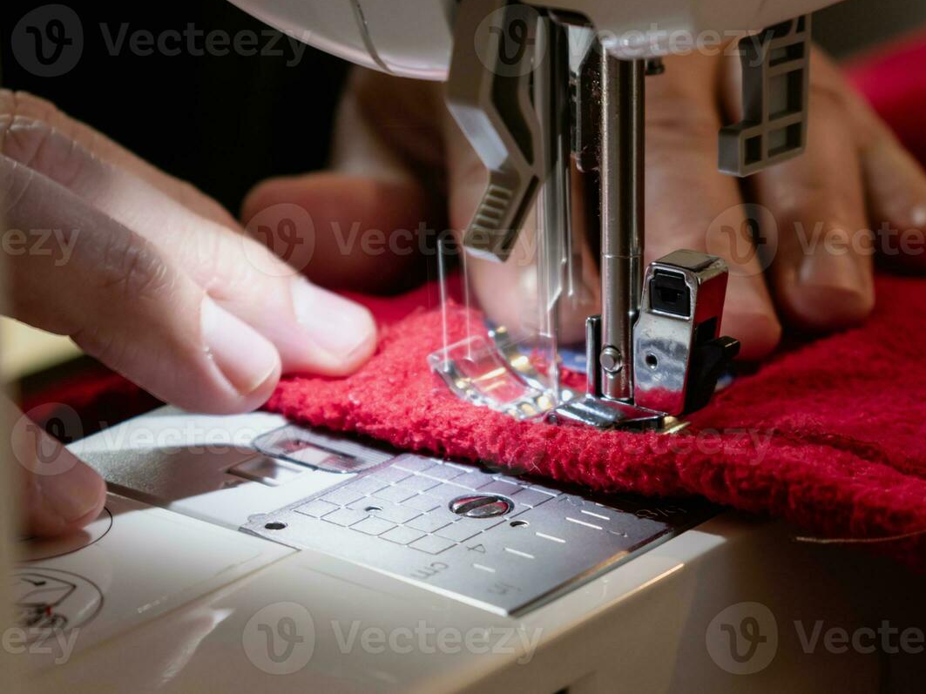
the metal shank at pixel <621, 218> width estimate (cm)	0.6
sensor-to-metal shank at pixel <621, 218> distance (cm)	27.4
